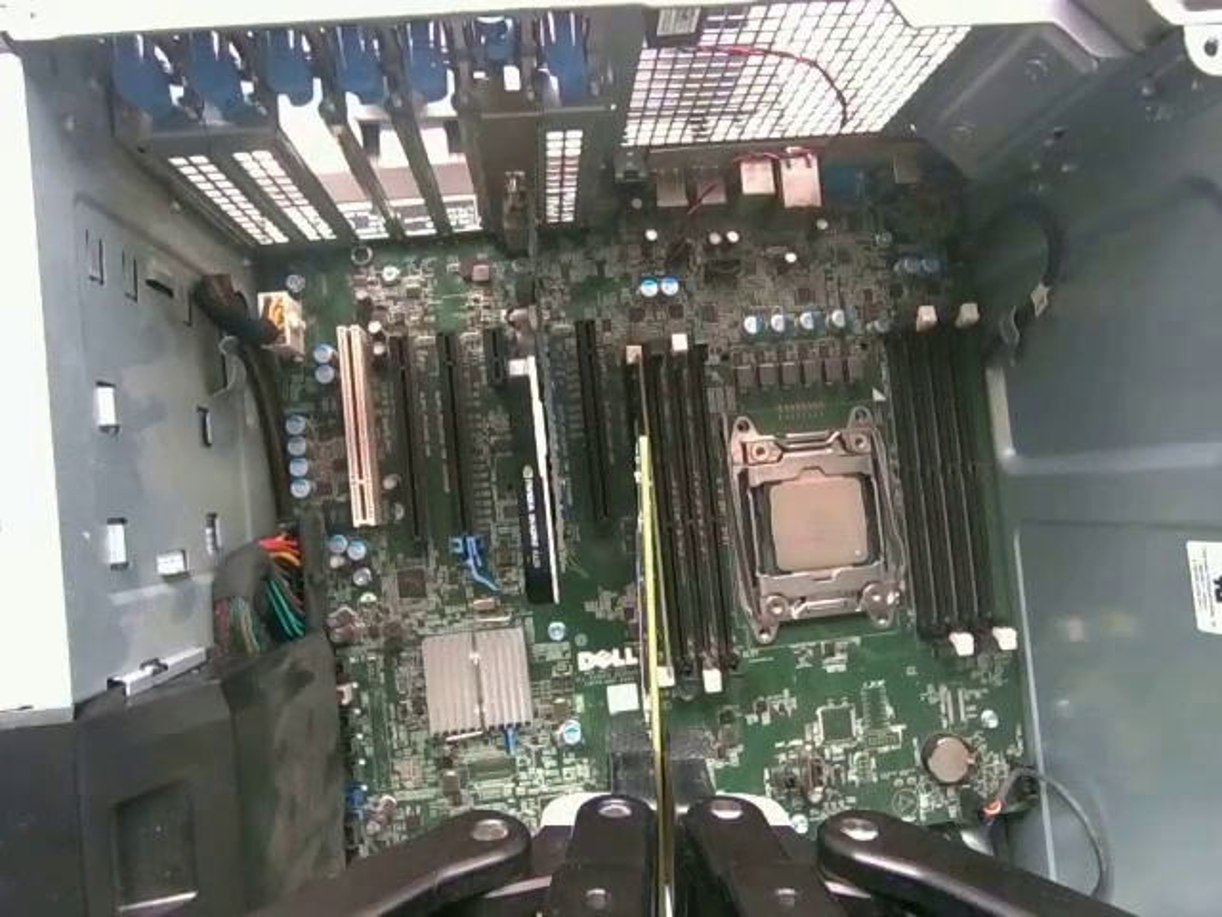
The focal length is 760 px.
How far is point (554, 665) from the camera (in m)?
0.337
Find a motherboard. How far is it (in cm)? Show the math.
Position in the image: (749, 386)
Opposite edges: (313, 562), (993, 489)
Size in pixels = √((993 - 313)² + (562 - 489)²) = 684 px
Actual size ≈ 31.1 cm
Distance = focal length · actual size / size in pixels = 760 · 31.1 / 684 = 34.6 cm
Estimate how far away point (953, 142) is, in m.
0.300
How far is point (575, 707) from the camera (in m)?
0.337
